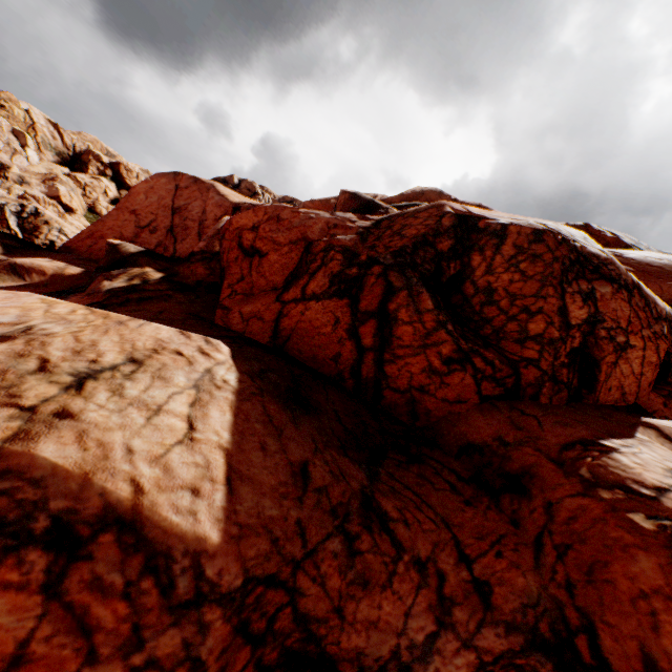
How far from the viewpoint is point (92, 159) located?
52656 millimetres

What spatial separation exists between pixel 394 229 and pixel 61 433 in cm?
1152

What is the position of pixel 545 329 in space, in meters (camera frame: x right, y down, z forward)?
(6.44, -0.21, 10.33)

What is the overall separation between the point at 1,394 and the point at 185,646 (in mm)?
4217

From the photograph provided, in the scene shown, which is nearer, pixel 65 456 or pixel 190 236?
pixel 65 456

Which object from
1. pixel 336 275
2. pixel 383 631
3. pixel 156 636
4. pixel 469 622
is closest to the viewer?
pixel 156 636

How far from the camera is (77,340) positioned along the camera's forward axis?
5984mm

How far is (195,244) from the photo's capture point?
87.6ft

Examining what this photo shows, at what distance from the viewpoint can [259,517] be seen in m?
5.30

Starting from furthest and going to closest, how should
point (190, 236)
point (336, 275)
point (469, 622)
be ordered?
point (190, 236) > point (336, 275) > point (469, 622)

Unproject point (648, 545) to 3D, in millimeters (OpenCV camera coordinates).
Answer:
(5665, 3799, 6094)

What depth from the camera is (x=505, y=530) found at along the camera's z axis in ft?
24.8

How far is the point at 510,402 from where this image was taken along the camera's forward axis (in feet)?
33.4

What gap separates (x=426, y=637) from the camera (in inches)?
238

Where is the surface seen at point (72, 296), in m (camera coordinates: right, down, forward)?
(-11.41, -1.71, 14.58)

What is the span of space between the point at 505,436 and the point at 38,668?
9.70 m

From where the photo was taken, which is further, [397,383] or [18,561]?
[397,383]

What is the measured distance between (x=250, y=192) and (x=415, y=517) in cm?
8375

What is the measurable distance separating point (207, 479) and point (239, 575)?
1414 millimetres

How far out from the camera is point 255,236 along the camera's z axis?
14281 millimetres

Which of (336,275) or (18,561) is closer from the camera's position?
(18,561)

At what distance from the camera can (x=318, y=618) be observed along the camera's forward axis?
561cm

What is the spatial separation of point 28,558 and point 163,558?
146cm
